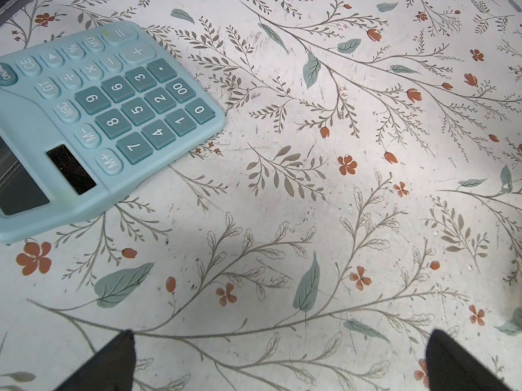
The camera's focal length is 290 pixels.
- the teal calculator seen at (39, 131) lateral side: Left.
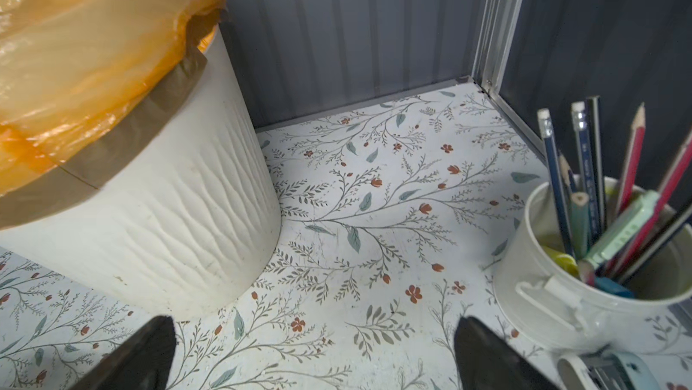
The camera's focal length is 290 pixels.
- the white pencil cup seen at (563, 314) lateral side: Right.
